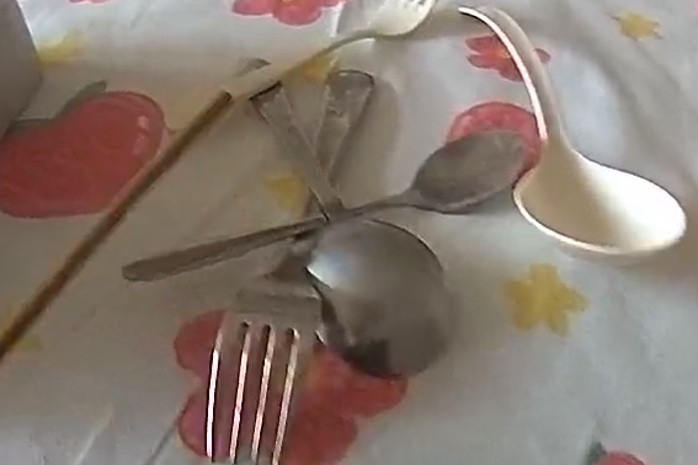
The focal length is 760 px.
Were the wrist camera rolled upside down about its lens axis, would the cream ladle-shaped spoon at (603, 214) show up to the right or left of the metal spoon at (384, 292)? left
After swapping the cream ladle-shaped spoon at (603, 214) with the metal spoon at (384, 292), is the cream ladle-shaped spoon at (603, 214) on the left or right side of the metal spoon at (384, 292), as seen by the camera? left
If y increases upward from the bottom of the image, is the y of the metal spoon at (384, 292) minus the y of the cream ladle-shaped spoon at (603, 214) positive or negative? negative
